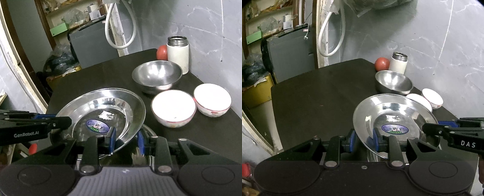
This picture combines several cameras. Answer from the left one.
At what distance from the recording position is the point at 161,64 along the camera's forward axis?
343 millimetres

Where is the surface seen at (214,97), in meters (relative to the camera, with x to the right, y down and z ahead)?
(0.190, -0.001, 0.223)

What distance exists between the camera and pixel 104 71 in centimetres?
50.0

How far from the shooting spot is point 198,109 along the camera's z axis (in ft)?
0.834

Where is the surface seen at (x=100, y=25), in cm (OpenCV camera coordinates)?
(-17.6, -61.4, 98.7)

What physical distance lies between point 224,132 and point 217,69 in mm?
151

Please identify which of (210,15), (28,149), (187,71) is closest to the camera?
(210,15)

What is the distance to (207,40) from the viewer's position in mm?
245

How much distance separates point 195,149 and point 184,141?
11 mm

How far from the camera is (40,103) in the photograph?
91.2cm

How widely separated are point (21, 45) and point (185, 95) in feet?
3.541

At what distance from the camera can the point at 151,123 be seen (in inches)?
10.40

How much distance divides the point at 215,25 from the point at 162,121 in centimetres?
23.5

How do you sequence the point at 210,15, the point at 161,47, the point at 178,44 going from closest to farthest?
1. the point at 210,15
2. the point at 178,44
3. the point at 161,47

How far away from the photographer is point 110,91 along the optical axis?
0.227 meters

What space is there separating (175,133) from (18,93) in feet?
3.462

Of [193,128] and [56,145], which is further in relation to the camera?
[193,128]

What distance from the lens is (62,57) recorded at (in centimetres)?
154.9

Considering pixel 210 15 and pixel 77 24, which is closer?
pixel 210 15

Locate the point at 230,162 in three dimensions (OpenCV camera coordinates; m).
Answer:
(0.059, 0.036, 0.046)

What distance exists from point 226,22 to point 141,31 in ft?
1.905

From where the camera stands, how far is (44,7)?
134.3cm

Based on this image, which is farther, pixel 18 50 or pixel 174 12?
pixel 18 50
